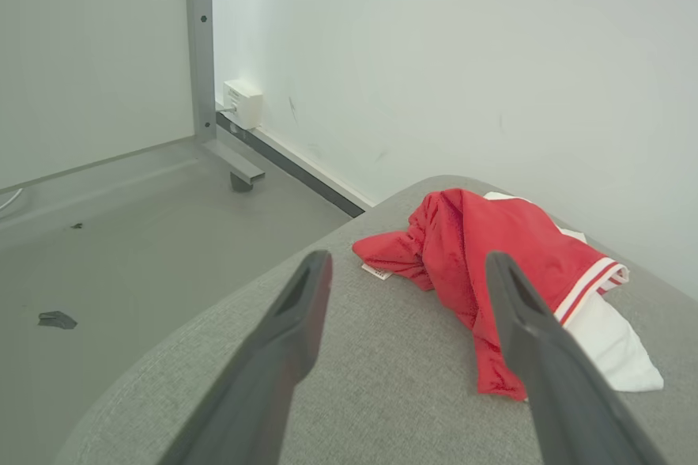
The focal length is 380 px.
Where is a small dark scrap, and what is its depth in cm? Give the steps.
Location: (57, 319)
Edge pixels: (38, 316), (77, 322)
Span in the image = √((77 - 38)² + (322 - 316)²) = 39 px
Physical span ≈ 6.0 cm
Depth = focal length · physical span / span in the image = 380 · 6.0 / 39 = 58.5 cm
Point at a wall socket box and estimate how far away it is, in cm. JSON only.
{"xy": [243, 102], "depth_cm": 88.0}
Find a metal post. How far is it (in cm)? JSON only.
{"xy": [200, 61], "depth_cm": 73.5}
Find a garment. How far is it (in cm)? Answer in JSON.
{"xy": [526, 243], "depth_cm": 26.8}
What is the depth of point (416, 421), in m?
0.234
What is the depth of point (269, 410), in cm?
6.9
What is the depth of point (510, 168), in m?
0.633
